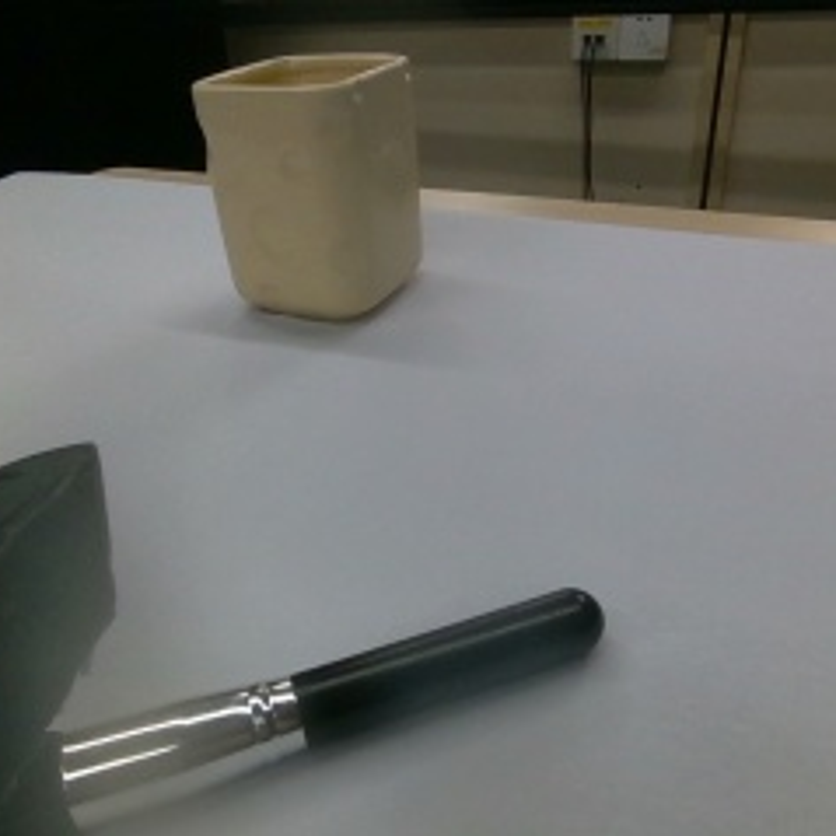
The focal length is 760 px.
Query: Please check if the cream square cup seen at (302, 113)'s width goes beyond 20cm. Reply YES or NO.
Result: NO.
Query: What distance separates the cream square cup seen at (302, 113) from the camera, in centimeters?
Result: Looks like 31.2cm.
